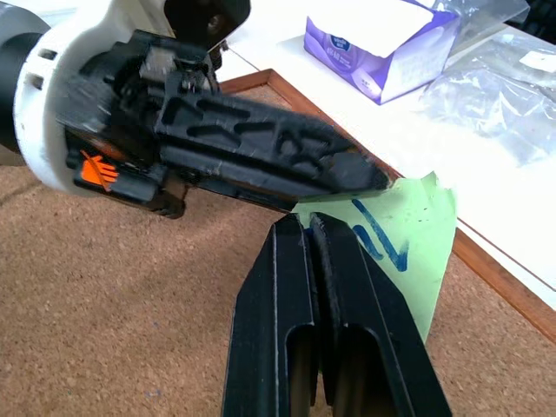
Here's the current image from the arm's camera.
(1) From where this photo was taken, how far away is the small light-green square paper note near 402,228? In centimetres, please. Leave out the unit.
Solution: 10.7
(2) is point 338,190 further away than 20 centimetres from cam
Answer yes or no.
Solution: no
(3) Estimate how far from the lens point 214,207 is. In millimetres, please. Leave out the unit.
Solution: 224
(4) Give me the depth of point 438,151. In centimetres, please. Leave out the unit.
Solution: 29.3
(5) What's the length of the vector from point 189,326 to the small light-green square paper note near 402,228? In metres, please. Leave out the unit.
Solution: 0.120
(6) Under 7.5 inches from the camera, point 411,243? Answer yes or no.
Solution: yes
